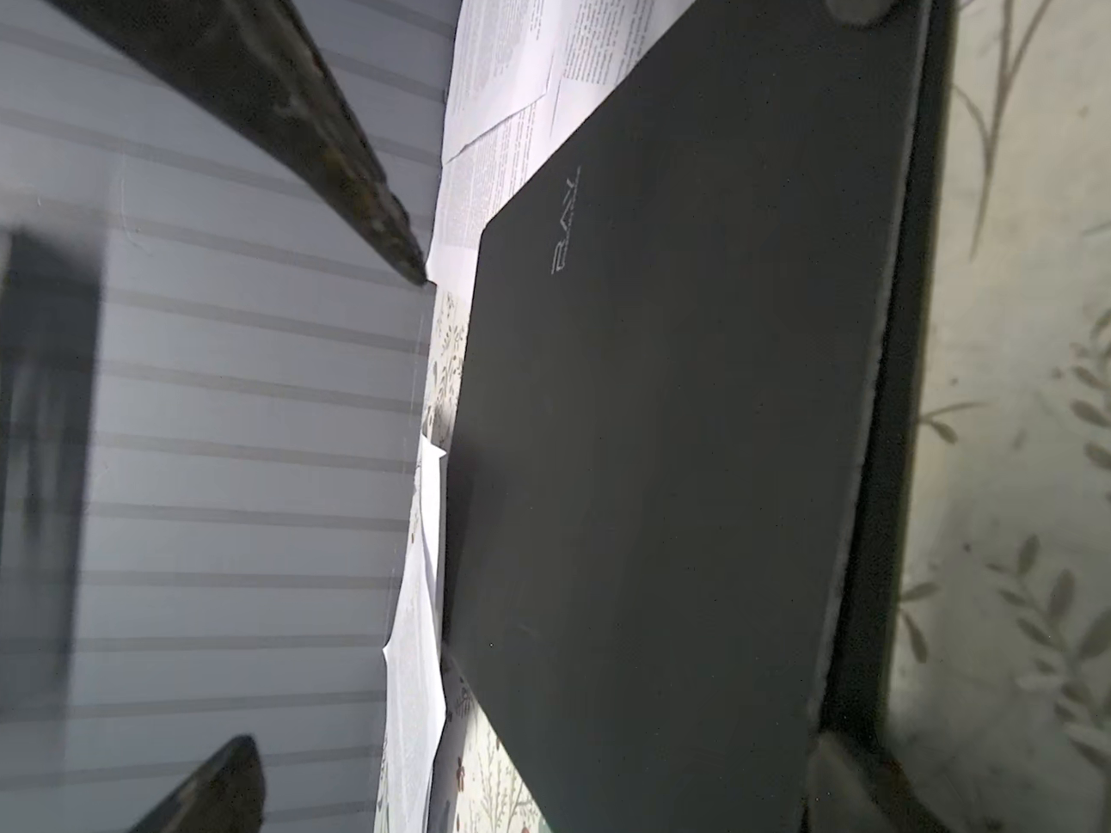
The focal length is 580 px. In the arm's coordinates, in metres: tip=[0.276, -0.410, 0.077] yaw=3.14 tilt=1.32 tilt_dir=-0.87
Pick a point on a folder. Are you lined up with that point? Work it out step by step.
Folder: at (672, 456)
Going straight down, the gripper lands at: (819, 751)
Gap right in the picture ~ -0.021 m
Gap up in the picture ~ 0.065 m
Picture right, in the arm's axes = (cos(yaw), sin(yaw)) = (cos(3.14), sin(3.14)) = (-1.000, 0.002)
Picture up, in the arm's axes = (-sin(yaw), cos(yaw)) = (-0.002, -1.000)
Move = gap right * picture right + gap up * picture up = -0.021 * (-1.000, 0.002) + 0.065 * (-0.002, -1.000) = (0.021, -0.065) m
New position = tip + move = (0.276, -0.410) + (0.021, -0.065) = (0.297, -0.475) m
Distance to move = sqrt(0.021**2 + (-0.065)**2) = 0.068 m
Lined up (within 0.02 m)? 0.068 >= 0.02, so no
